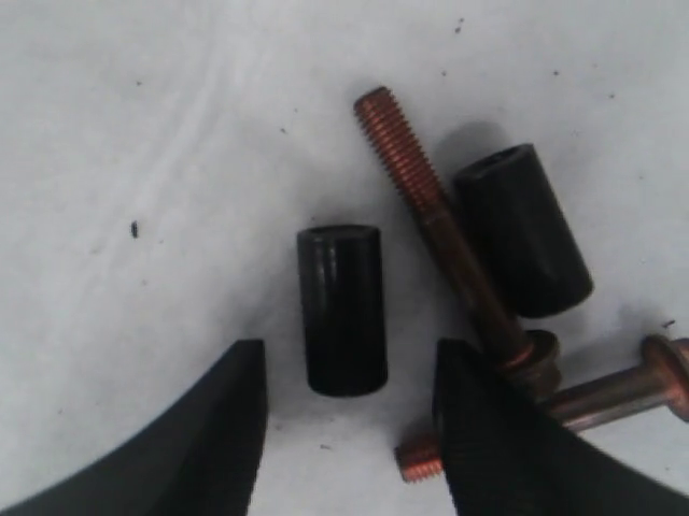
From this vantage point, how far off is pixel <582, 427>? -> The camera is 12.6 centimeters from pixel <582, 427>.
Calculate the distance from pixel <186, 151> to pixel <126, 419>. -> It's about 6.4 centimeters.
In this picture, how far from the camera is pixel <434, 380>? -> I'd say 13.1 centimeters.
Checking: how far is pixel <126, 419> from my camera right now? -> I'd estimate 12.4 centimeters.
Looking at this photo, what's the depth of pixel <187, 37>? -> Pixel <187, 37> sits about 11.0 centimeters away.
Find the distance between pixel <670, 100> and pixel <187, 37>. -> They're about 10.8 centimeters apart.
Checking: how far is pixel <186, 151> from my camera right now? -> Looks like 11.4 centimeters.
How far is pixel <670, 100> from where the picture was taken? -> The depth is 12.3 centimeters.
